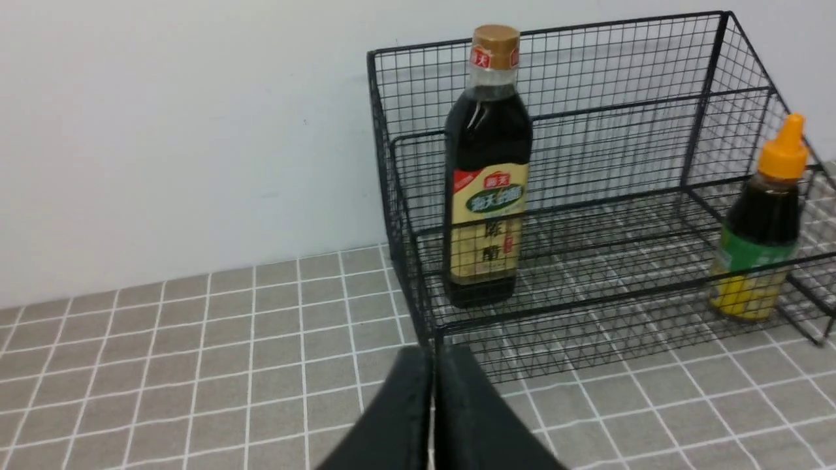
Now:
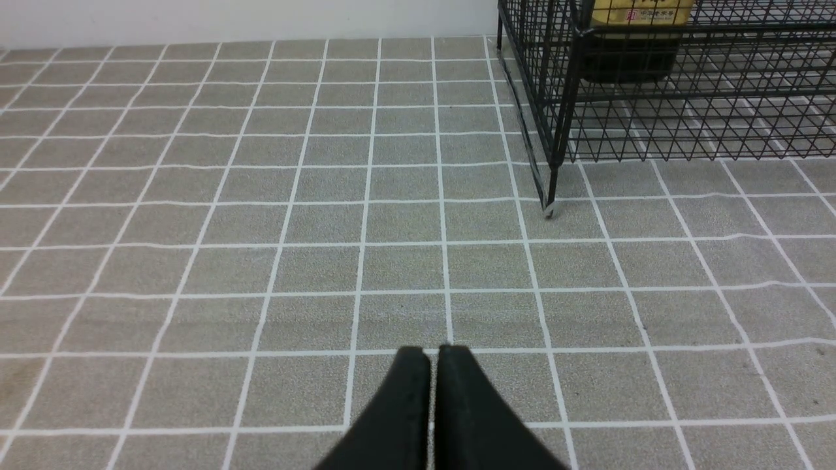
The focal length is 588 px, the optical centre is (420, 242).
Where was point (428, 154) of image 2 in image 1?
[349, 375]
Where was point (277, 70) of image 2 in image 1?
[216, 305]
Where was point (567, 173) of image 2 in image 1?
hidden
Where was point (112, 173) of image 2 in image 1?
[94, 440]
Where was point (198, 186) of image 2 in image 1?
[167, 441]
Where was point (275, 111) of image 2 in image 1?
[221, 350]
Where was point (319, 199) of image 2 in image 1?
[266, 438]
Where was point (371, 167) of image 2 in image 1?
[304, 398]
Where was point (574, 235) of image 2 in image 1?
hidden
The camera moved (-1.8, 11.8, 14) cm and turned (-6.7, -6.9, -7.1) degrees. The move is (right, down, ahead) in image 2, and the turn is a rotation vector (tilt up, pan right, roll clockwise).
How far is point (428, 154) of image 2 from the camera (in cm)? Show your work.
Same point in image 1: (349, 375)
Lens distortion: small
Without the rotation = (349, 375) rotated by (6.7, 6.9, 7.1) degrees = (409, 298)
Disparity in y = 298 - 154 = 144 px
Pixels from centre = 298 - 242 = 56 px
Depth = (focal length * move down - pixels from centre * move ahead) / disparity = (588 * 11.8 - 56 * 14) / 144 = (6938.4 - 784) / 144 = 6154.4 / 144 = 42.7 cm
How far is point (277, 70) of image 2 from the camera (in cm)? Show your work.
Same point in image 1: (216, 305)
Lens distortion: small
Without the rotation = (216, 305) rotated by (6.7, 6.9, 7.1) degrees = (291, 215)
Disparity in y = 215 - 70 = 145 px
Pixels from centre = 215 - 242 = -27 px
Depth = (focal length * move down - pixels from centre * move ahead) / disparity = (588 * 11.8 - (-27) * 14) / 145 = (6938.4 - (-378)) / 145 = 7316.4 / 145 = 50.5 cm
